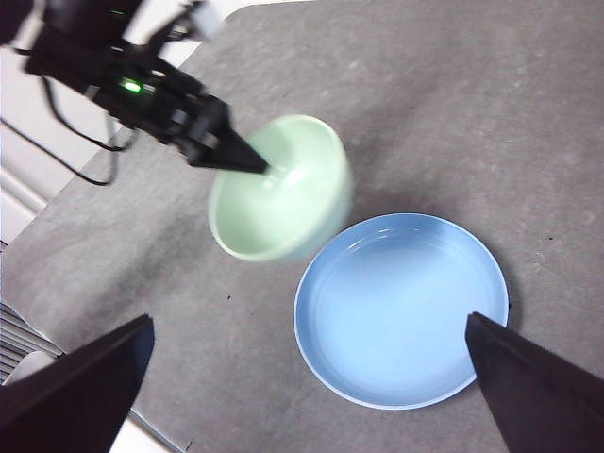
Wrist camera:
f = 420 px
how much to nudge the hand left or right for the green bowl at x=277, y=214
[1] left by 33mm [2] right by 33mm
1
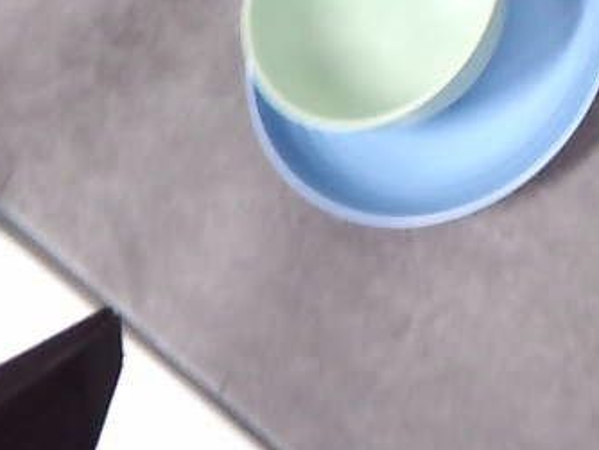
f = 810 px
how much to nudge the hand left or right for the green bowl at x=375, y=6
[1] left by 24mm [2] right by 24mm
1
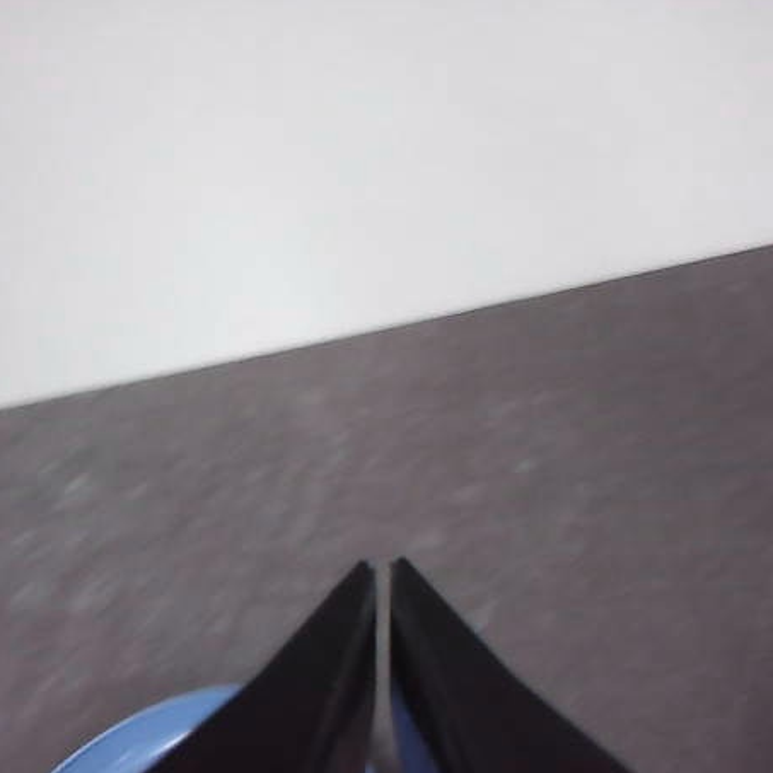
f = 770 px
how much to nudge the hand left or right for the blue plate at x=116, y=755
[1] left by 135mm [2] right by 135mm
1
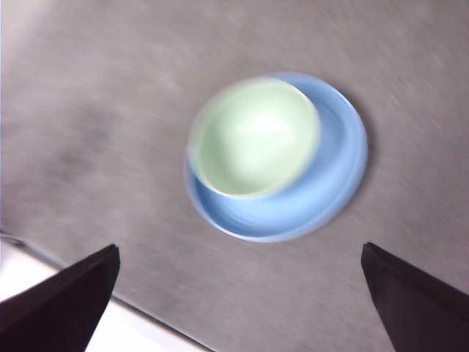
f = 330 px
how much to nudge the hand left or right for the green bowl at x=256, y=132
Right by 20mm
